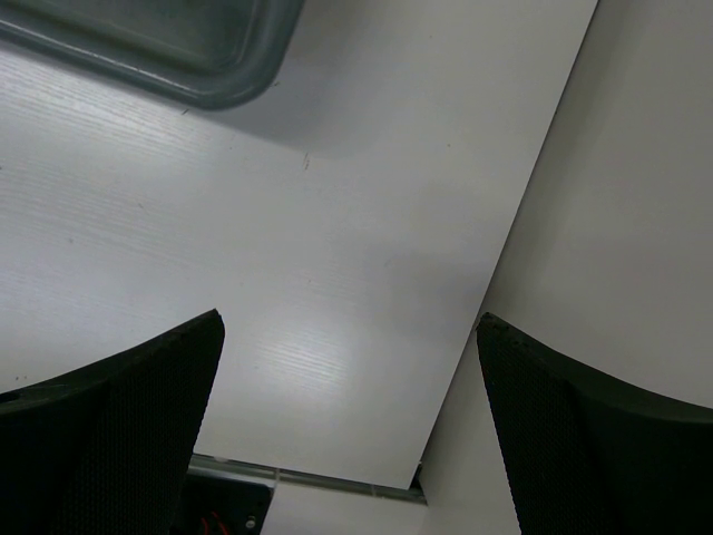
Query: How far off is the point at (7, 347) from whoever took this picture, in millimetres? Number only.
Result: 416
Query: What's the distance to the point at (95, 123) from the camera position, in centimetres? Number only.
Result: 38.8
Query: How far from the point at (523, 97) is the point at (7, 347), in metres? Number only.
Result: 0.570
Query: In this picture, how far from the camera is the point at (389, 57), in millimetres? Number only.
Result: 421
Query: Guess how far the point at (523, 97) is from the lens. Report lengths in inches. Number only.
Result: 17.8
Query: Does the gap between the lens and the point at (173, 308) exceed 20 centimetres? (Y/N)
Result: Y
